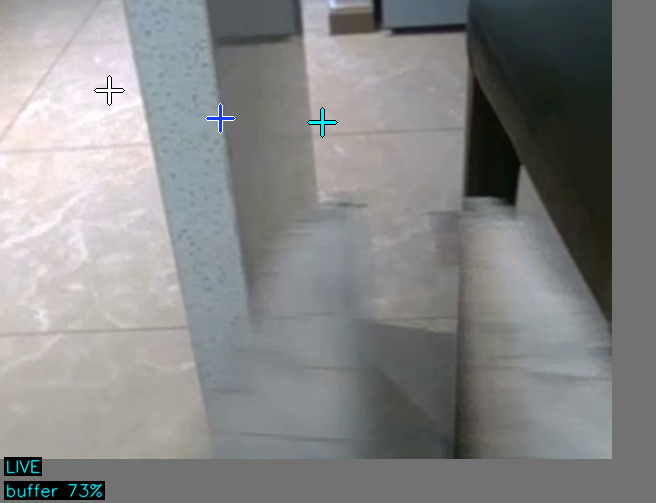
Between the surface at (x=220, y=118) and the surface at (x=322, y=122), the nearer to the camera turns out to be the surface at (x=220, y=118).
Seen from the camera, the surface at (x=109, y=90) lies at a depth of 2.08 m.
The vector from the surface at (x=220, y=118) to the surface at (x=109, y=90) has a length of 1.68 m.
